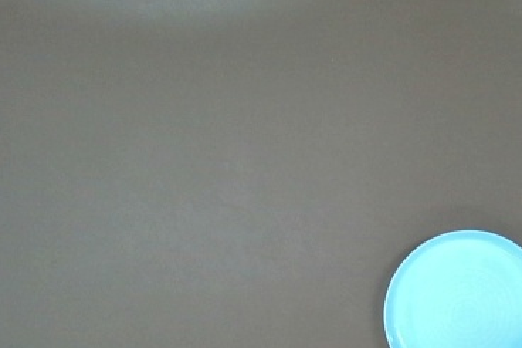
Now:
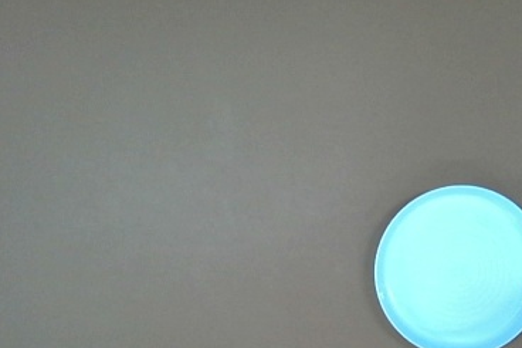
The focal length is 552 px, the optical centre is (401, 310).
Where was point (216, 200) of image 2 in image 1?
[230, 240]
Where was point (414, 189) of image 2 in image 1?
[424, 233]
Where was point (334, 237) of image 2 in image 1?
[344, 278]
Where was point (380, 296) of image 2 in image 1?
[389, 337]
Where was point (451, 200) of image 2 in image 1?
[460, 244]
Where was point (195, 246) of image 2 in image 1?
[207, 284]
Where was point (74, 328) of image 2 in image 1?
out of view
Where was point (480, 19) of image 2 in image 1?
[489, 72]
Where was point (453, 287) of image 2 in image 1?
[461, 329]
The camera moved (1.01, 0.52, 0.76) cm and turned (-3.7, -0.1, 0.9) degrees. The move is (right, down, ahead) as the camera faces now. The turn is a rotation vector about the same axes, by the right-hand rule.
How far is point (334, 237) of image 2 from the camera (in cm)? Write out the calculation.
Match in image 1: (344, 278)
Lens distortion: small
Without the rotation = (344, 278) rotated by (3.7, 0.1, -0.9) degrees = (344, 243)
Parallax in x = 344 - 334 = 10 px
Pixels from centre = 344 - 401 = -57 px
Depth = (focal length * move right - pixels from centre * move ahead) / parallax = (552 * 1.01 - (-57) * 0.76) / 10 = (557.52 - (-43.32)) / 10 = 600.84 / 10 = 60.1 cm
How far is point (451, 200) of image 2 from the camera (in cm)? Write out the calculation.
Match in image 1: (460, 244)
Lens distortion: small
Without the rotation = (460, 244) rotated by (3.7, 0.1, -0.9) degrees = (460, 207)
Parallax in x = 460 - 451 = 9 px, too small to triangulate
Depth ≈ 59.5 cm
